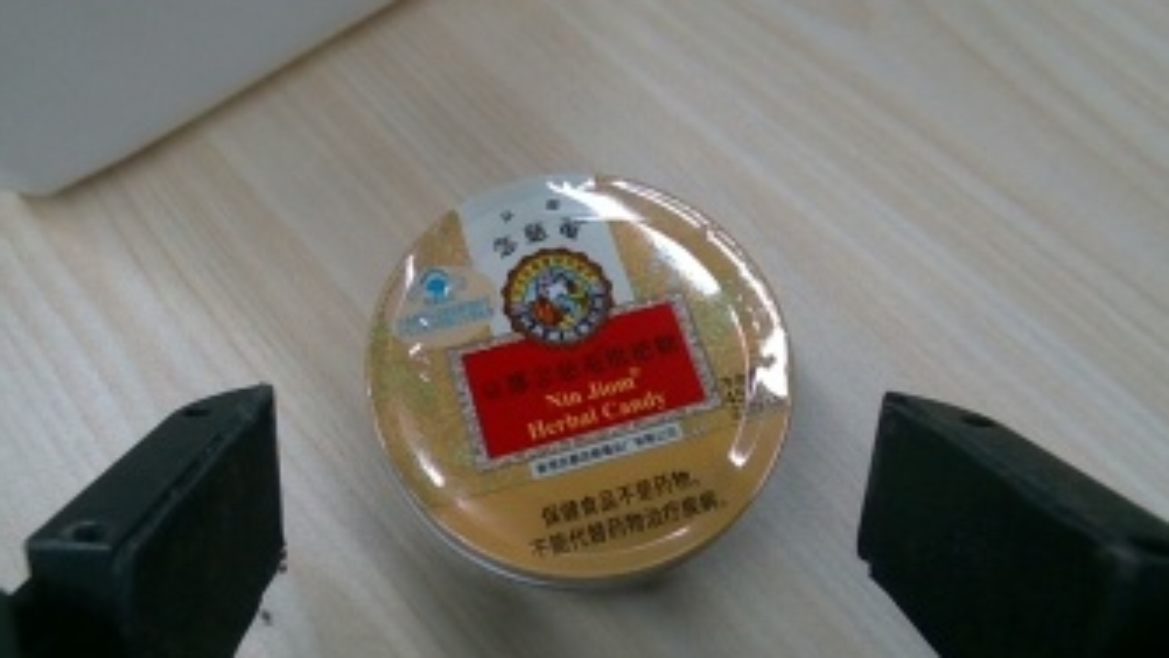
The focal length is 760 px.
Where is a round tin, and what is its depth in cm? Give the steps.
Location: (582, 351)
Edge pixels: (369, 379), (789, 379)
Size in pixels = 789 - 369 = 420 px
Real size: about 6.9 cm
Depth = focal length * real size / size in pixels = 760 * 6.9 / 420 = 12.5 cm
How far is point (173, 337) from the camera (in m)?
0.153
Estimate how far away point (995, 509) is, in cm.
7.4
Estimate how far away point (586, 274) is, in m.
0.130
